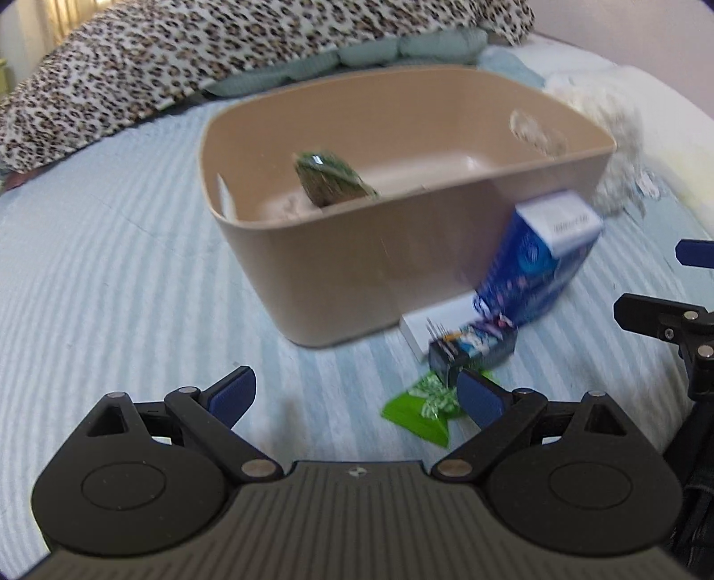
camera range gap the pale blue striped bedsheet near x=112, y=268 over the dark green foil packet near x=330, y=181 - 68 millimetres
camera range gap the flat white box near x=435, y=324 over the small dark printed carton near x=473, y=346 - 31 millimetres
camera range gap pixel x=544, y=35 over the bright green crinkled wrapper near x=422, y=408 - 564 millimetres
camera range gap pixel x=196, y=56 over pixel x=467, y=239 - 313 millimetres
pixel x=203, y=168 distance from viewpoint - 173 millimetres
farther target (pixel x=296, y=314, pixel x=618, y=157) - Pixel x=618, y=157
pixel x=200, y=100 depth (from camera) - 586 millimetres
